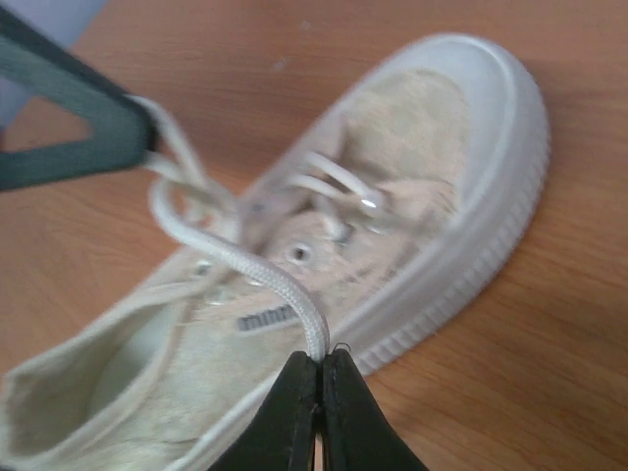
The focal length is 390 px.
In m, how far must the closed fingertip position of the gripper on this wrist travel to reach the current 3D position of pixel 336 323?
0.04

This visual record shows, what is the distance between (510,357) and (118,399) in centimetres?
14.1

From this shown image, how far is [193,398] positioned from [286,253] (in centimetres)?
6.0

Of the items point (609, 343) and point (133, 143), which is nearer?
point (133, 143)

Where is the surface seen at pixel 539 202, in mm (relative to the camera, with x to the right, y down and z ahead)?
(95, -14, 161)

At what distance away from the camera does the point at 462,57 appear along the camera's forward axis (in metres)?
0.15

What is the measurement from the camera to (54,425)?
14.5 cm

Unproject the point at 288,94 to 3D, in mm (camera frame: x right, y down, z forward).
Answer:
(-18, -97, 267)

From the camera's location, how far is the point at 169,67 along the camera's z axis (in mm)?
367

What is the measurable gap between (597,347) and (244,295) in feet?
0.41

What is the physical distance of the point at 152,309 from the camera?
5.79 inches

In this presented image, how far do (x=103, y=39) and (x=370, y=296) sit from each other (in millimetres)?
528

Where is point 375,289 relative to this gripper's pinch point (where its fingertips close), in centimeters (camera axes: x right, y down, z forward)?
(2.0, -1.5, 3.5)

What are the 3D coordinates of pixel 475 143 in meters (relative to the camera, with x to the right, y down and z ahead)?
(0.056, -0.032, 0.134)

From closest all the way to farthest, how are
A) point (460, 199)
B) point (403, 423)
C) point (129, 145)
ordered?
point (129, 145) < point (460, 199) < point (403, 423)

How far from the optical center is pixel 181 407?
132 millimetres

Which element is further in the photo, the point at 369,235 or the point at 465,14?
the point at 465,14

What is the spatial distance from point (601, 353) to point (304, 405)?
0.12 metres

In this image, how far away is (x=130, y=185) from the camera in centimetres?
30.8

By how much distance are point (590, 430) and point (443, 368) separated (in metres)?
0.05

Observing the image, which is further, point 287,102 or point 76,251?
point 76,251

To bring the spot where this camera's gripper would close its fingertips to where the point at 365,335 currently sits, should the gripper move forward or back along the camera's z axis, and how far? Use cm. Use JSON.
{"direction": "forward", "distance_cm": 4.1}

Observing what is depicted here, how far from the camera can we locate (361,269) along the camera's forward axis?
13.2 centimetres

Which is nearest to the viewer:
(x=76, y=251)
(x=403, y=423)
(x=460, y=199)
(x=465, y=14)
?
(x=460, y=199)

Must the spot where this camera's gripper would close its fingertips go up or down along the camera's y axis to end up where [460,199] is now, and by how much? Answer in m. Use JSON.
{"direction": "up", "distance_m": 0.046}

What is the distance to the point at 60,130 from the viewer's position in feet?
1.37

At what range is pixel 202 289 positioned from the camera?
0.450ft
